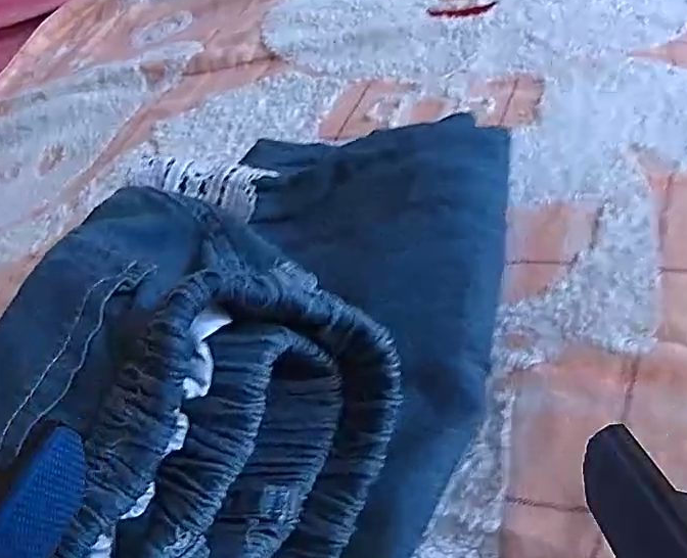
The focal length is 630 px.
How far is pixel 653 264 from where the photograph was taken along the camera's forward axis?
0.609 ft

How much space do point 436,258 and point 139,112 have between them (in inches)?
10.98

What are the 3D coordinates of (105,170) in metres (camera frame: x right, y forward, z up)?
(-0.144, 0.357, 0.065)

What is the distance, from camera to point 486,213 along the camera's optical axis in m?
0.192

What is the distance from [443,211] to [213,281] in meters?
0.079

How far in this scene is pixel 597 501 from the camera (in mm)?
101

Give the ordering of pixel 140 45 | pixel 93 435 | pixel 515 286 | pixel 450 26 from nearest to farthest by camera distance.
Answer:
pixel 93 435 < pixel 515 286 < pixel 450 26 < pixel 140 45

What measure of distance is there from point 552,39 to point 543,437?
21.6 centimetres

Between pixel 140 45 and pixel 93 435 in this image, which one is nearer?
pixel 93 435

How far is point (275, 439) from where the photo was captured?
15.6 centimetres

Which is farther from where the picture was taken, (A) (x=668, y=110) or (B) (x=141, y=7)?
(B) (x=141, y=7)

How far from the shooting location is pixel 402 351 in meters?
0.183

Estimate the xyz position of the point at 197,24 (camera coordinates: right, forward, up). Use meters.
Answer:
(-0.122, 0.486, 0.213)

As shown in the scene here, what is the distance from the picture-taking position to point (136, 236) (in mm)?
227

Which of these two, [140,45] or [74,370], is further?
[140,45]

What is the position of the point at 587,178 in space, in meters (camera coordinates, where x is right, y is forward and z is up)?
(0.091, 0.220, 0.037)

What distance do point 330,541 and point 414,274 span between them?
83 mm

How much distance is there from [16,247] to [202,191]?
17.1 centimetres

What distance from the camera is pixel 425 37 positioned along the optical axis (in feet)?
1.077

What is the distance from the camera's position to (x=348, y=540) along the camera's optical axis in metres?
0.152

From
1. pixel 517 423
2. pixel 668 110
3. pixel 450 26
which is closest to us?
pixel 517 423

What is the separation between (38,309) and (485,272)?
0.152m

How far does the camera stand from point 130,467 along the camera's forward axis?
0.140 meters
